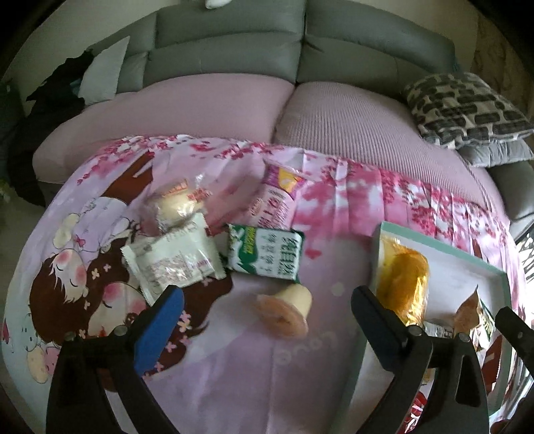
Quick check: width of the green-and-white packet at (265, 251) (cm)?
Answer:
4.1 cm
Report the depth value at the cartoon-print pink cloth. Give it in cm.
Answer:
14.4 cm
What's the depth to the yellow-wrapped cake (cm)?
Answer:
13.9 cm
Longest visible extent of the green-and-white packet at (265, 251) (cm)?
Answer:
6.2 cm
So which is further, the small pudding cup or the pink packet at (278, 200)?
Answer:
the pink packet
